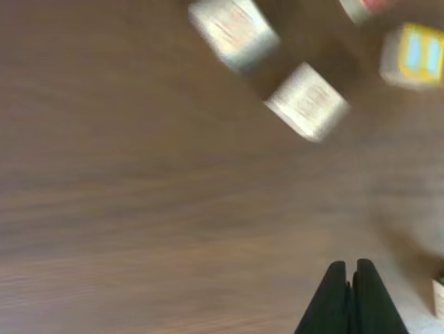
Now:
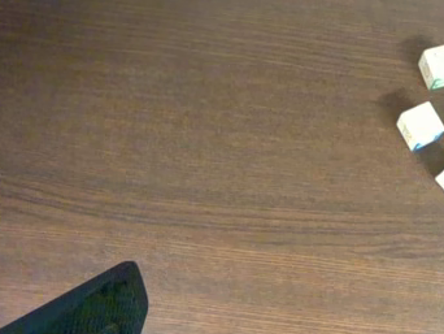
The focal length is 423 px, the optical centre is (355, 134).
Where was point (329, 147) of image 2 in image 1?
[81, 77]
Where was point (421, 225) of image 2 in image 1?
[253, 177]
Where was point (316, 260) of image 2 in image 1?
[93, 260]
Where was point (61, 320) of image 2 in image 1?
on the gripper
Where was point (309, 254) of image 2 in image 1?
[80, 253]
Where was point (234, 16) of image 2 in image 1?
out of view
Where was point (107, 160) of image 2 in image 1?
out of view
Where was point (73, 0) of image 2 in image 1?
out of view
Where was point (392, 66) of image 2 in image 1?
out of view
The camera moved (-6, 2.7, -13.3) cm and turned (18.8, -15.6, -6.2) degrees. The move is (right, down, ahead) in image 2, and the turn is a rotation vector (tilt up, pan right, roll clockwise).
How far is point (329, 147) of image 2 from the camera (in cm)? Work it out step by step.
In image 1: (81, 77)
Lens distortion: small
With the camera's turn undone = (81, 77) rotated by (-18.8, 15.6, 6.2) degrees = (223, 196)
Disparity in x = 223 - 329 = -106 px
Pixels from centre = 223 - 355 = -132 px
Depth = (focal length * move right - pixels from centre * move ahead) / disparity = (423 * (-6) - (-132) * (-13.3)) / (-106) = (-2538 - 1755.6) / (-106) = -4293.6 / (-106) = 40.5 cm
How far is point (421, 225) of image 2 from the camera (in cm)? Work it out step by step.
In image 1: (253, 177)
Lens distortion: small
With the camera's turn undone = (253, 177) rotated by (-18.8, 15.6, 6.2) degrees = (355, 318)
Disparity in y = 318 - 225 = 93 px
Pixels from centre = 318 - 134 = 184 px
Depth = (focal length * move down - pixels from centre * move ahead) / disparity = (423 * 2.7 - 184 * (-13.3)) / 93 = (1142.1 - (-2447.2)) / 93 = 3589.3 / 93 = 38.6 cm
